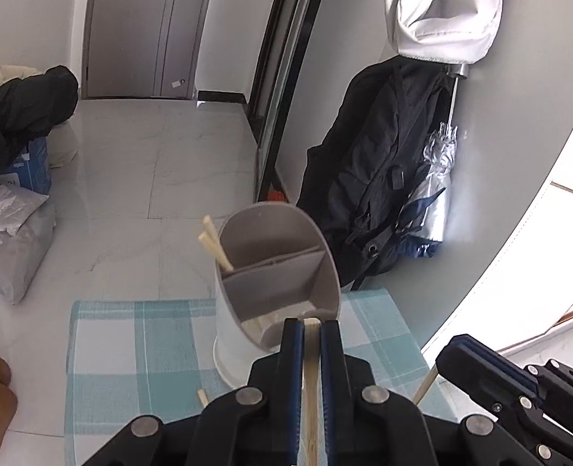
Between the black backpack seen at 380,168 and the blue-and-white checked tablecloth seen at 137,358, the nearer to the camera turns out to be the blue-and-white checked tablecloth.
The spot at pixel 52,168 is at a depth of 1.273 metres.
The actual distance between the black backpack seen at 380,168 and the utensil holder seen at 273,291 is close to 0.292 metres.
